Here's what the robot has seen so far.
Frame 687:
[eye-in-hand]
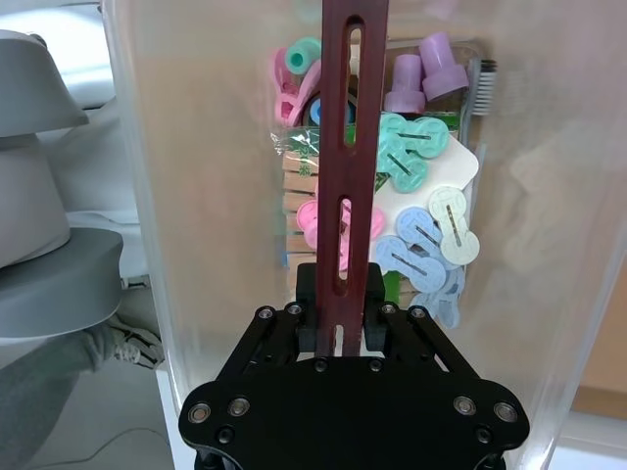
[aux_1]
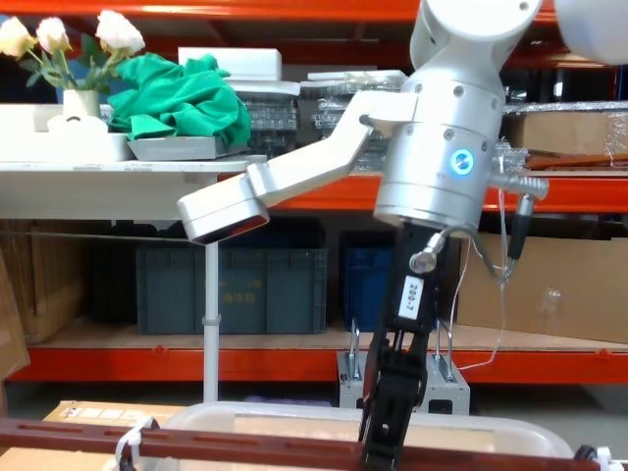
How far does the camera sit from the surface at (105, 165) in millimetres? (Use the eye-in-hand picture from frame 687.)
509

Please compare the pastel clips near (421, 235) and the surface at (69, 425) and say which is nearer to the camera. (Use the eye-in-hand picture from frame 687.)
pastel clips near (421, 235)

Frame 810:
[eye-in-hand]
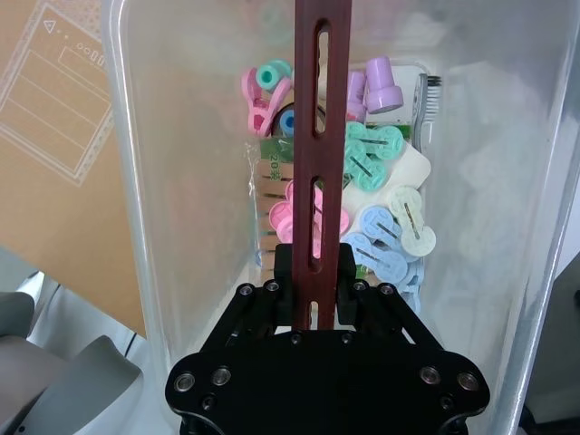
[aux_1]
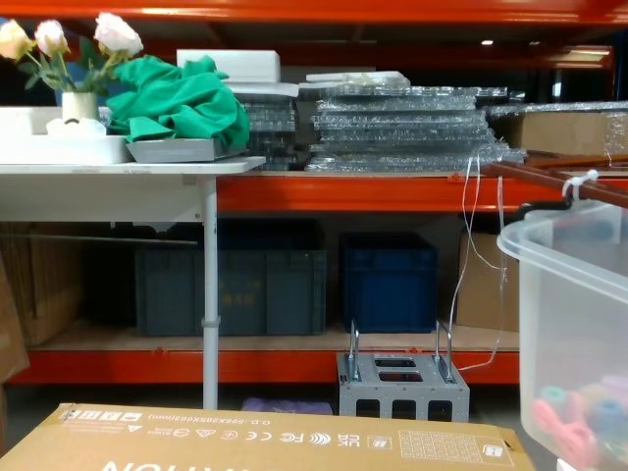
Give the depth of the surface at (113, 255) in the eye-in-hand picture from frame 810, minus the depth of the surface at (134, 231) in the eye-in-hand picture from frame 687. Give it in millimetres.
-94

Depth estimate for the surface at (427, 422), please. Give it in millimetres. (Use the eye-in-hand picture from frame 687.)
104

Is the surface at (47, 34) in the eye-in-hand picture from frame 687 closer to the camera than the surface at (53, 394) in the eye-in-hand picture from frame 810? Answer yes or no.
no

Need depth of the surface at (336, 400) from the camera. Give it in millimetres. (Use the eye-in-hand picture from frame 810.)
102

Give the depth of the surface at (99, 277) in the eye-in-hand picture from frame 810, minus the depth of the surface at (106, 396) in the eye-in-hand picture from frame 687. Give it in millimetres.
-804

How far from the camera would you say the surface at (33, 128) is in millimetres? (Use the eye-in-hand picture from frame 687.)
353

